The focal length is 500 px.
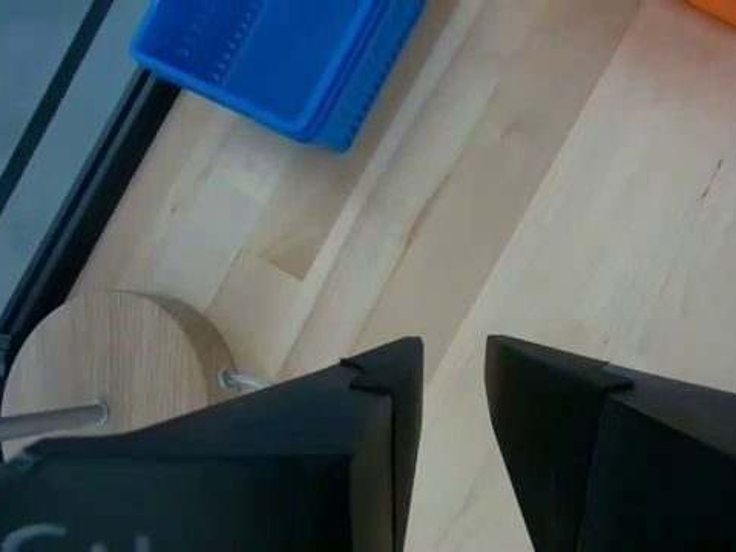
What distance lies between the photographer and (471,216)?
0.277 m

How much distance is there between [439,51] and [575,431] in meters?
0.283

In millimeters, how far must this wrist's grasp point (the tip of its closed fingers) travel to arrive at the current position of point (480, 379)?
162

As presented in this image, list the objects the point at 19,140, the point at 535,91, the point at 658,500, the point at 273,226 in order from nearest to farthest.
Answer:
the point at 658,500, the point at 535,91, the point at 273,226, the point at 19,140

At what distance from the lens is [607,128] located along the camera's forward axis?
26.1cm

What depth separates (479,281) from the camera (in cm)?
27.0

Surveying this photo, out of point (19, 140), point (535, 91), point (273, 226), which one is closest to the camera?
point (535, 91)

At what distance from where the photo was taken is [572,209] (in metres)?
0.260

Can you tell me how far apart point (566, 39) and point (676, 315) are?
166 millimetres

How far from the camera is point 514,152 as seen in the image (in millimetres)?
275

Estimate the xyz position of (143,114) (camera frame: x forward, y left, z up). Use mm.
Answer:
(355, 155, 112)

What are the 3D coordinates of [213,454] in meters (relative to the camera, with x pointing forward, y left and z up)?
(0.040, 0.012, -0.014)

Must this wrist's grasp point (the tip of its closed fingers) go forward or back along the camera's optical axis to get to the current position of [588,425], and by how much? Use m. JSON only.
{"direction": "back", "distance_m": 0.046}

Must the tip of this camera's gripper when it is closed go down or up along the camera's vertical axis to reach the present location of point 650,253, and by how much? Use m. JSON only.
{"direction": "up", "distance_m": 0.031}

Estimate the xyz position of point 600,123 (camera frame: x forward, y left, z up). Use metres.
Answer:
(0.263, -0.128, 0.084)

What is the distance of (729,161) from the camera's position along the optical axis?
9.44 inches

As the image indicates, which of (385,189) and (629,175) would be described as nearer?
(629,175)

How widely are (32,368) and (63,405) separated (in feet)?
0.119

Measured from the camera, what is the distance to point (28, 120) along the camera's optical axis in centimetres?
144.4

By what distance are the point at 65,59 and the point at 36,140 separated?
0.793 feet

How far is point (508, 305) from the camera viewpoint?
263 mm

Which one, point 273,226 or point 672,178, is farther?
point 273,226

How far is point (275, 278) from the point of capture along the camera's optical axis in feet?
1.013

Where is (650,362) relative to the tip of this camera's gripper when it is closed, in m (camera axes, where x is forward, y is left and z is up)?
(0.128, -0.123, -0.024)

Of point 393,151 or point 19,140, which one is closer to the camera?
point 393,151

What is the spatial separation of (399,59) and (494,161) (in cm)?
9.1

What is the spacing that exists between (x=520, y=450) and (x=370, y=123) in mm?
254
